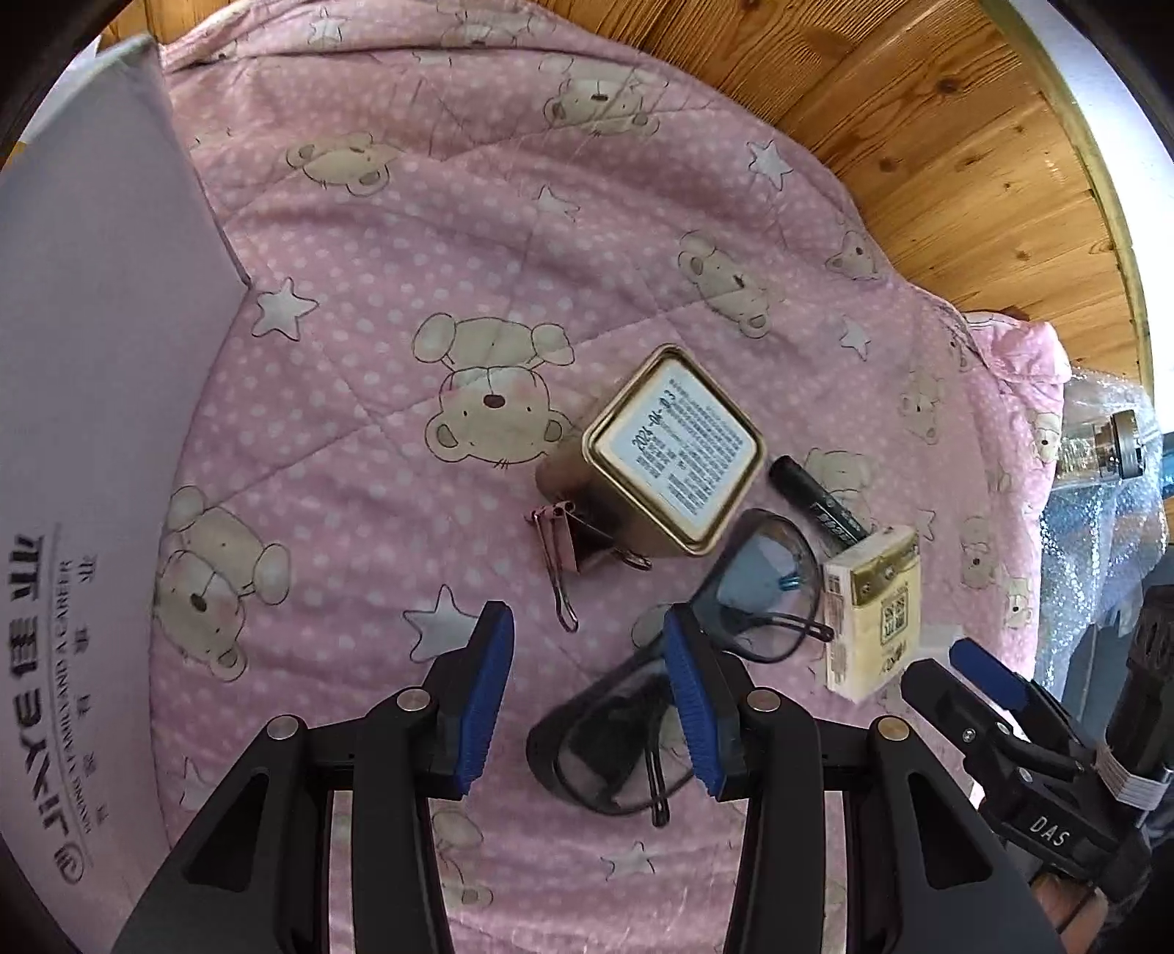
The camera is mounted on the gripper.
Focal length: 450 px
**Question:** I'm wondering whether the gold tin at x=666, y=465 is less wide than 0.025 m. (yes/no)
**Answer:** No.

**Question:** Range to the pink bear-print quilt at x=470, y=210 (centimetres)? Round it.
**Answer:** The pink bear-print quilt at x=470, y=210 sits about 14 cm away.

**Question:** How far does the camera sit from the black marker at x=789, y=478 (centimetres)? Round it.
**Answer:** Estimated at 18 cm.

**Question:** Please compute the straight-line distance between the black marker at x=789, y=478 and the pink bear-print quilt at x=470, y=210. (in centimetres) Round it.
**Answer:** Looks like 17 cm.

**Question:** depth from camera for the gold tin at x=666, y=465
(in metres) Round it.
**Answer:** 0.12 m, roughly.

